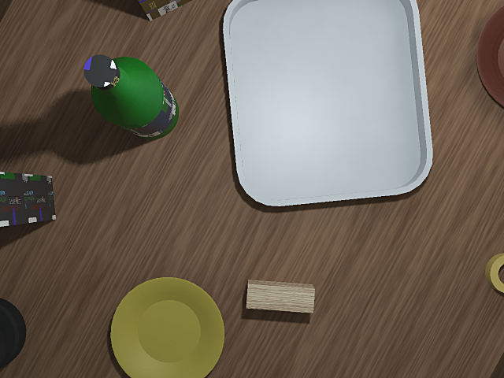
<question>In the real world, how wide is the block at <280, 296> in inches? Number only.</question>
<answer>1.5</answer>
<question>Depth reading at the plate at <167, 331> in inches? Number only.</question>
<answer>34.5</answer>
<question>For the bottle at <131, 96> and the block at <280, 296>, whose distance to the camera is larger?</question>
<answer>block</answer>
